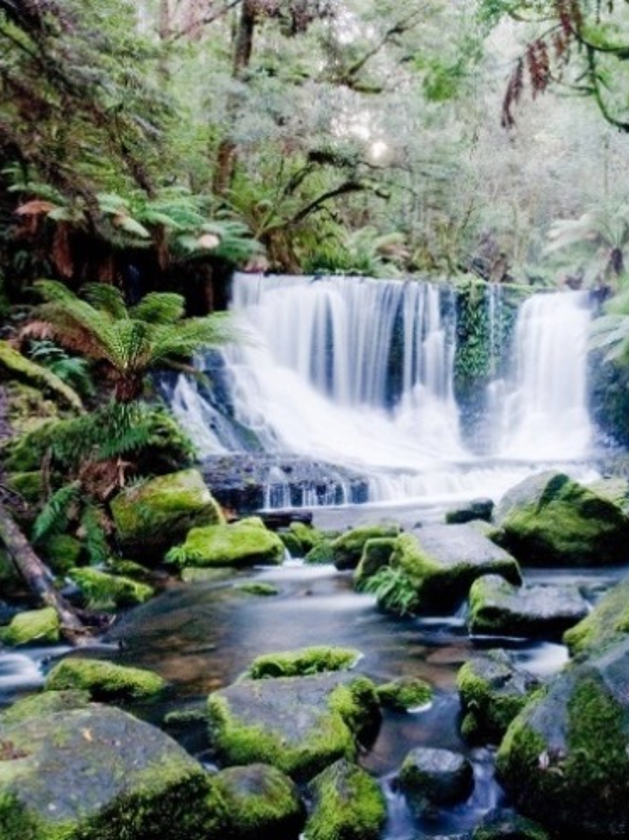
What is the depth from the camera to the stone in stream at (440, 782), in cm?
320.7
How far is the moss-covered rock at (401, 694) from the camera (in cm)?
410.5
